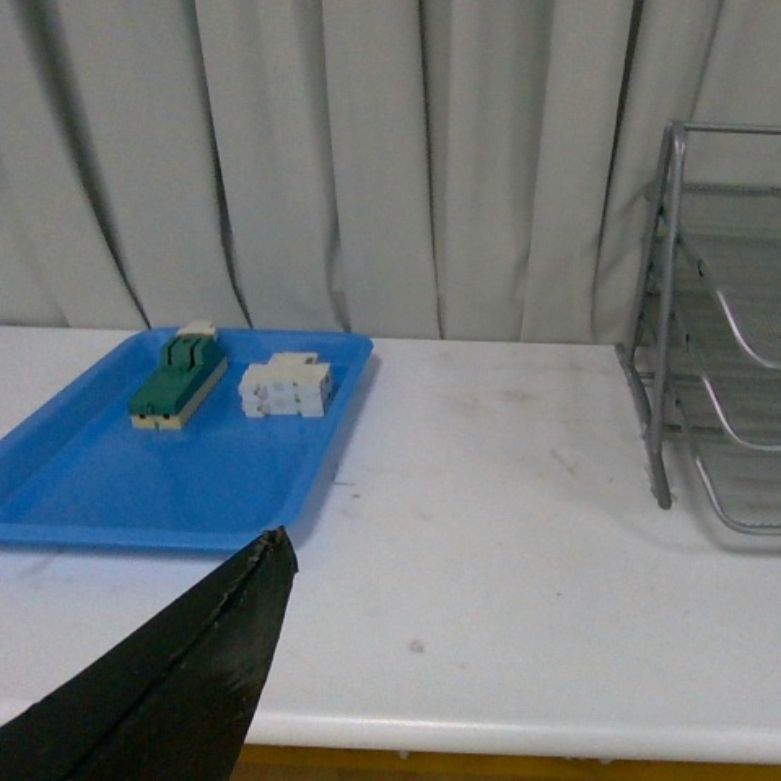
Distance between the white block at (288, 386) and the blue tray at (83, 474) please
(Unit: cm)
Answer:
Roughly 18.1 cm in a straight line.
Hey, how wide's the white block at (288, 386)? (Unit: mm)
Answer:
I'd estimate 83 mm.
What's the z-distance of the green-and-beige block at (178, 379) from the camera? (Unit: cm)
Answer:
61.3 cm, roughly.
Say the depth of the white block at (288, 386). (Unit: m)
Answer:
Close to 0.597 m.
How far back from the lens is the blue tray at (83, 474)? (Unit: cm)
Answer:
The camera is 53.5 cm from the blue tray at (83, 474).
